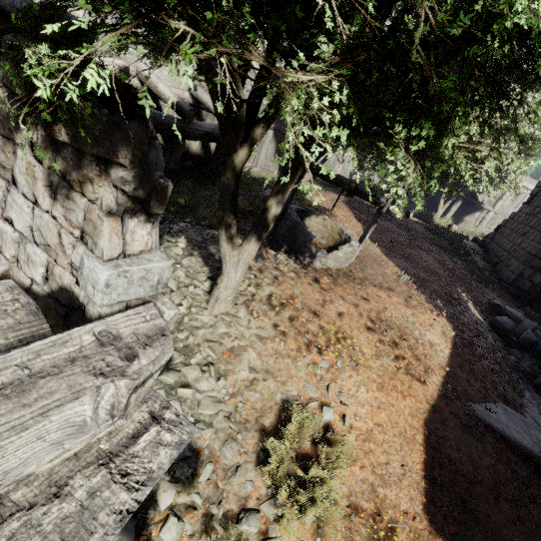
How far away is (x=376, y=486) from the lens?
3617mm

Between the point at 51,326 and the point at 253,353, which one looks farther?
the point at 253,353

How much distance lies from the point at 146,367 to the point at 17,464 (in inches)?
21.0

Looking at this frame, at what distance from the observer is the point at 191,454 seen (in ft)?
10.4

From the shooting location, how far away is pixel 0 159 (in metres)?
3.15

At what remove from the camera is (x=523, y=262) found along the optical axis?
37.4ft

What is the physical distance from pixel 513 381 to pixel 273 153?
17.4m

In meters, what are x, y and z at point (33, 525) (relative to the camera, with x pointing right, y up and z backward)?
(-0.79, -0.85, -1.11)

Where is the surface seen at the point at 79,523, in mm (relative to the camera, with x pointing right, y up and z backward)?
(-680, -902, -1178)

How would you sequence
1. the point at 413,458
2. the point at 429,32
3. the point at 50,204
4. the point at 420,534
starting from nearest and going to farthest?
the point at 429,32 < the point at 50,204 < the point at 420,534 < the point at 413,458

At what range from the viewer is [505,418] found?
17.1 feet

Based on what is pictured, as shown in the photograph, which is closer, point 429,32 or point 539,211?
point 429,32

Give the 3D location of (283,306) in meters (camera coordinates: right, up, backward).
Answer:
(0.22, -0.58, -5.09)

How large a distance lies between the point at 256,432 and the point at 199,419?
0.65 metres

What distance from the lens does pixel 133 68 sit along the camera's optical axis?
974cm

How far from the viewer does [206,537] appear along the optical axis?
109 inches

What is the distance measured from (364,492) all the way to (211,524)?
1.71 metres

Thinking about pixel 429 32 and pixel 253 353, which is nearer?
pixel 429 32

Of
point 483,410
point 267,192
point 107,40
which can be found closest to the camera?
point 107,40

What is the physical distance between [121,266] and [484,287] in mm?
11867

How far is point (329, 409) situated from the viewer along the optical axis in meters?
4.05

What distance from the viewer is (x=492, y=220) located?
25.2 meters

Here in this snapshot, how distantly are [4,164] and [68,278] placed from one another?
4.12 feet
